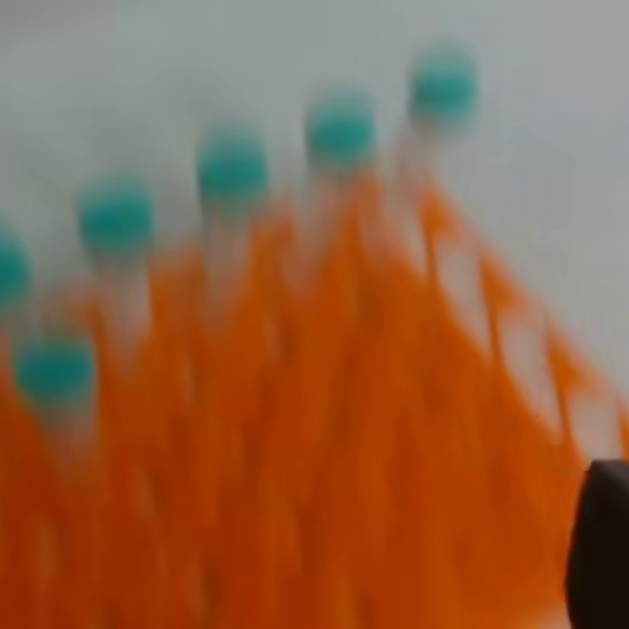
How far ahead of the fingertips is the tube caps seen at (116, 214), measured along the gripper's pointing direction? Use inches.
12.3 inches
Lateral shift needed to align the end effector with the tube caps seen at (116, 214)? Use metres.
0.052 metres to the left
